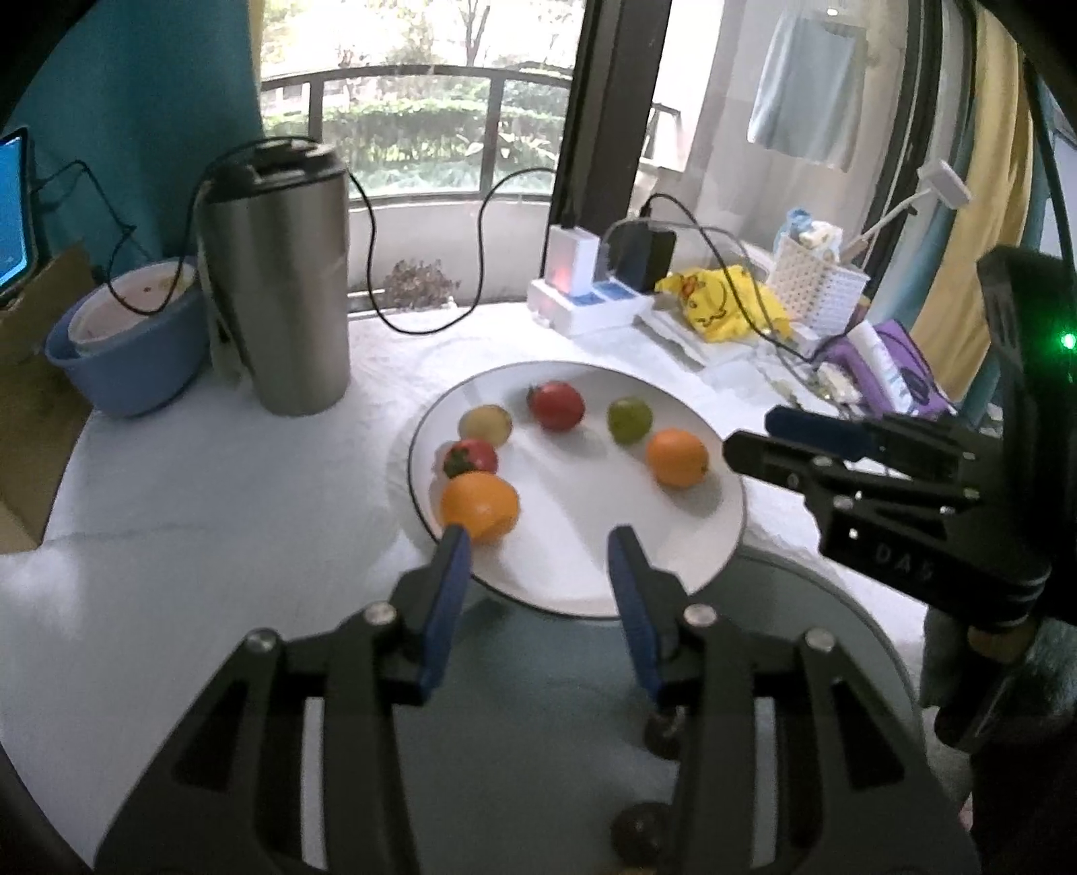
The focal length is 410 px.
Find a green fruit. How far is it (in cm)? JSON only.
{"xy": [630, 417], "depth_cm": 24.3}
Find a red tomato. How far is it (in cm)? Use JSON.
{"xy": [472, 453], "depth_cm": 19.7}
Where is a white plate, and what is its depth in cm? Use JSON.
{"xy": [581, 484], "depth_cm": 22.8}
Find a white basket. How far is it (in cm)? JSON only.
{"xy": [816, 293], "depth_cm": 36.3}
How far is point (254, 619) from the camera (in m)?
0.143
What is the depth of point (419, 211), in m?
1.468
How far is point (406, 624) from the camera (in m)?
0.074
